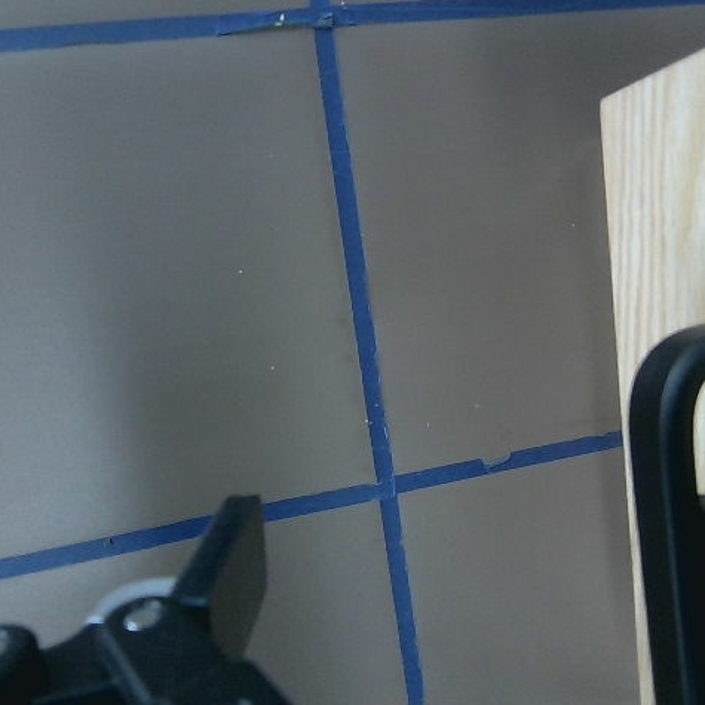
camera depth of the bar handle at [668, 499]: 0.139 m.
lateral correction for the bar handle at [668, 499]: Right 0.039 m.
